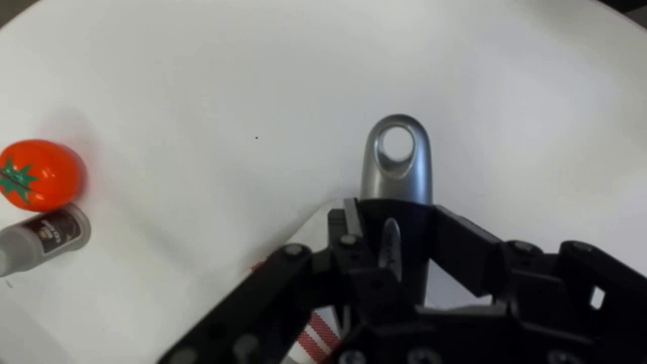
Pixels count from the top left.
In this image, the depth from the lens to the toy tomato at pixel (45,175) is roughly 288 millimetres.
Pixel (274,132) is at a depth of 291 millimetres.
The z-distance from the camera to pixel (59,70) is 310 millimetres.
